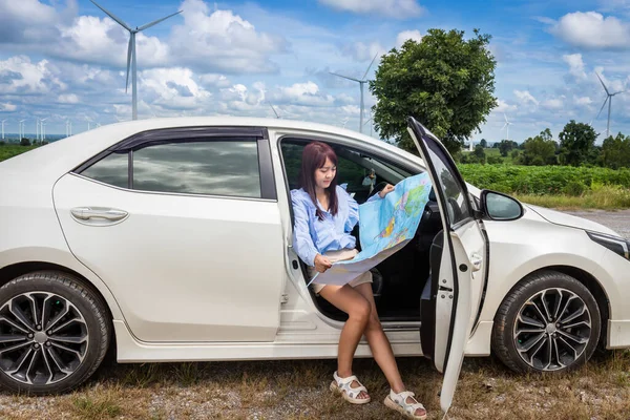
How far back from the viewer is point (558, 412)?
3367 mm

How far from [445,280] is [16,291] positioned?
92.6 inches

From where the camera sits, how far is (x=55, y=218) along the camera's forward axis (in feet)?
10.7

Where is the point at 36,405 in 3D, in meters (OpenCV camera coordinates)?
(-1.58, 1.11, 3.36)

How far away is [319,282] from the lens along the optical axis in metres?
3.35

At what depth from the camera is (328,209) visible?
3.48m

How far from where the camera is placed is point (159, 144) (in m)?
3.49

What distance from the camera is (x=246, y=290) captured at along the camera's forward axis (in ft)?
11.0

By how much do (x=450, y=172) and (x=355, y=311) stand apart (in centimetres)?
94

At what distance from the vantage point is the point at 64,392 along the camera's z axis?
11.4 feet

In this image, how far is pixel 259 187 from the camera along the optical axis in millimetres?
3424

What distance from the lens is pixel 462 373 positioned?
12.7ft

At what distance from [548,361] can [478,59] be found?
52.1 meters

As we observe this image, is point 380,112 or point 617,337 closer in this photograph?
point 617,337

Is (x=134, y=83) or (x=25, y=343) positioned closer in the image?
(x=25, y=343)

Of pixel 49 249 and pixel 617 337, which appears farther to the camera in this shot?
pixel 617 337

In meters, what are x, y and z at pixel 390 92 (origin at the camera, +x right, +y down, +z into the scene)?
(6.76, -10.54, 53.50)

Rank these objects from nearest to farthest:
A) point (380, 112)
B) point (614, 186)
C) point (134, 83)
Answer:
1. point (614, 186)
2. point (134, 83)
3. point (380, 112)

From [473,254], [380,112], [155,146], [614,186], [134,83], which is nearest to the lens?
[473,254]

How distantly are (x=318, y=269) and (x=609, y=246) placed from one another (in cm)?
195

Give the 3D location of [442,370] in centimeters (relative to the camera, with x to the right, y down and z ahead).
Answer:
(66, 83, 307)

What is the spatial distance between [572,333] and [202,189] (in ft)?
8.26

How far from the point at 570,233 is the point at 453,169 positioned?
3.26ft
